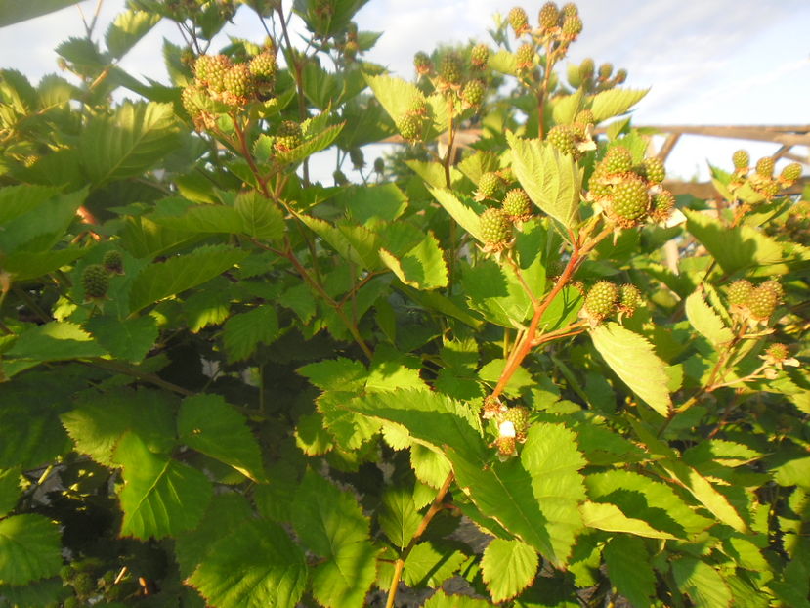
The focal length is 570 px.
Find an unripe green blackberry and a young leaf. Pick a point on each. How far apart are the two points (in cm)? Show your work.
Unripe green blackberry: at (629, 201), depth: about 22.3 cm
Young leaf: at (547, 178), depth: about 22.7 cm
Gap across the image: about 3.3 cm
Depth gap = 22.7 - 22.3 = 0.4 cm
Distance = sqrt(gap across the image^2 + depth gap^2) = sqrt(3.3^2 + 0.4^2) = 3.3 cm
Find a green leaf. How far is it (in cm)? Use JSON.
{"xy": [181, 274], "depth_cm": 28.1}
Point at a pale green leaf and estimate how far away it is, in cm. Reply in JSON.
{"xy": [158, 492], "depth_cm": 26.3}
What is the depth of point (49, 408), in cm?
29.9
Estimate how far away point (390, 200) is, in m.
0.339
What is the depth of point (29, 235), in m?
0.285
